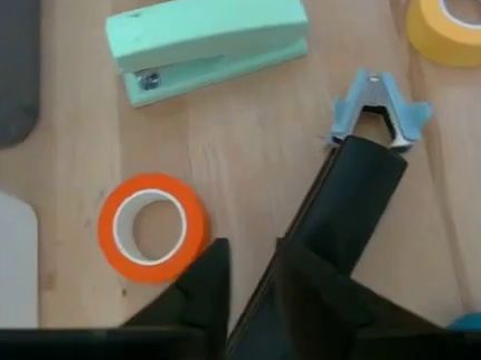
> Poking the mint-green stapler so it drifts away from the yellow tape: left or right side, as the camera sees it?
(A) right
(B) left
(A)
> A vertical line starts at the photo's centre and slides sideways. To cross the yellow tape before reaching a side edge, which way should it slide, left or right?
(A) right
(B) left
(A)
